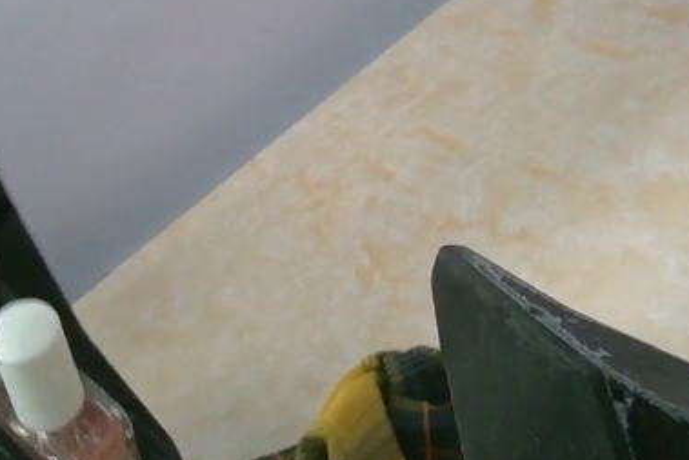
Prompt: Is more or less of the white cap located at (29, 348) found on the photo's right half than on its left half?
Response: Less.

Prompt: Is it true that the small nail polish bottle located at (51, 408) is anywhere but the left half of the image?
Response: No.

